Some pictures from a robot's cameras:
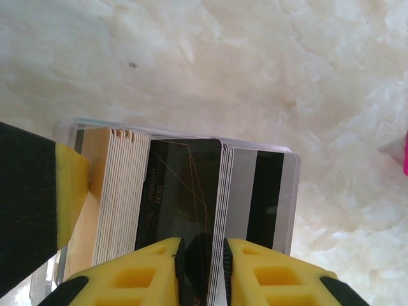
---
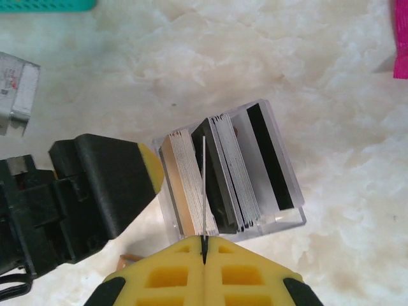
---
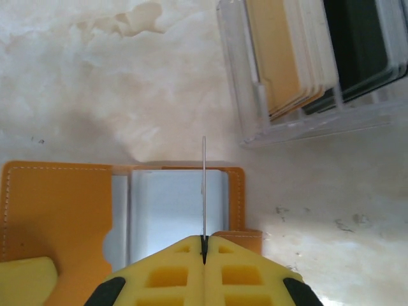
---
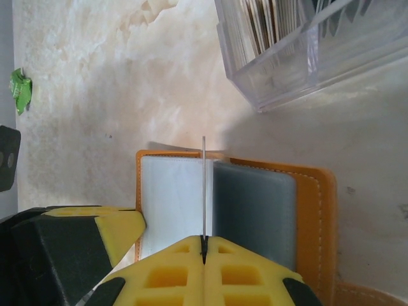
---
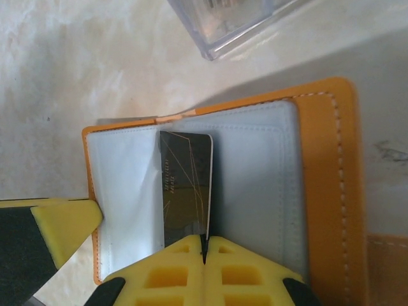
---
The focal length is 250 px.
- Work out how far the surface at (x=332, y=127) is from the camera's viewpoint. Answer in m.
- 0.073m
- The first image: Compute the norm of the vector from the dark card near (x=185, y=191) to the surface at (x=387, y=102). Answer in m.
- 0.217m
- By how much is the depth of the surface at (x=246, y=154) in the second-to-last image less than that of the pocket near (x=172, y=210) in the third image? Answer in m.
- 0.033m
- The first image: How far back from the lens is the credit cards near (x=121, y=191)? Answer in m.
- 0.105m
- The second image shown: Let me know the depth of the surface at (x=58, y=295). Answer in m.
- 0.250m
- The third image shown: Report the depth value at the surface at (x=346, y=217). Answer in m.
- 0.154m
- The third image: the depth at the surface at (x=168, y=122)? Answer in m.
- 0.184m
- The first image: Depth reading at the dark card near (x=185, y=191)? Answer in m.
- 0.106m
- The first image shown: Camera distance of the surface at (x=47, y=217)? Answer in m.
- 0.077m
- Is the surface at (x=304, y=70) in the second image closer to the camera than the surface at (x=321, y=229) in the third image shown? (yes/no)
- no
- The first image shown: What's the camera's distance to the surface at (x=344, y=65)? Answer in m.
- 0.208m
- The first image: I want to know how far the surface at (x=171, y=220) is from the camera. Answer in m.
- 0.106m
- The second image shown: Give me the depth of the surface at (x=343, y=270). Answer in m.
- 0.233m
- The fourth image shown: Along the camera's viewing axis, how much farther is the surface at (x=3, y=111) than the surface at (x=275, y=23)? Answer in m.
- 0.442m
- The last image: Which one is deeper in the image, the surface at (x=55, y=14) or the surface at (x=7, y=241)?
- the surface at (x=55, y=14)
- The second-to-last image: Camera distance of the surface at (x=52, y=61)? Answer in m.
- 0.367m
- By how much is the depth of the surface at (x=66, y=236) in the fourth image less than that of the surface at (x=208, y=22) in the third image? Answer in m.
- 0.032m
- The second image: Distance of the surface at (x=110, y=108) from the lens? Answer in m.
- 0.280m
